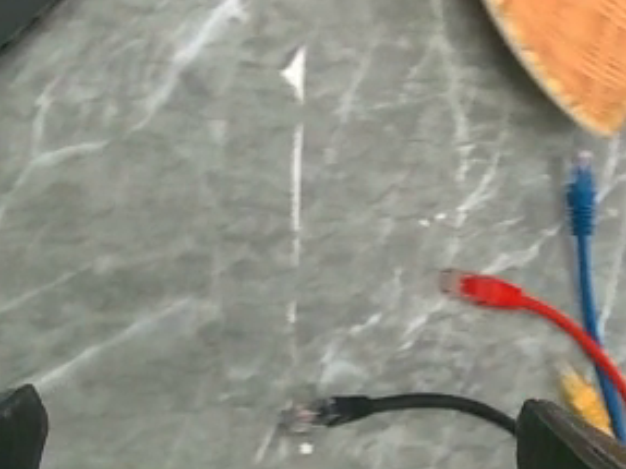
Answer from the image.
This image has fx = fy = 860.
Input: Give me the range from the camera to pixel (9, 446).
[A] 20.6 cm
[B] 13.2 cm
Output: [B]
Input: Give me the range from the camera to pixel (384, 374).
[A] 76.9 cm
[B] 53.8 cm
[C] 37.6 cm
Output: [C]
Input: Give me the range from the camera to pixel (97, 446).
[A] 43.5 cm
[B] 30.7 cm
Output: [B]
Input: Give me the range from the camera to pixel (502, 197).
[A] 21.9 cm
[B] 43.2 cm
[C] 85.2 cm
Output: [B]
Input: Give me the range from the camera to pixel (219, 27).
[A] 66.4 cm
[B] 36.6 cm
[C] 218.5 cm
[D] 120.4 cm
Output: [B]
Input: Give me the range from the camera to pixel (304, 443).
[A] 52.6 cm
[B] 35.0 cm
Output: [B]
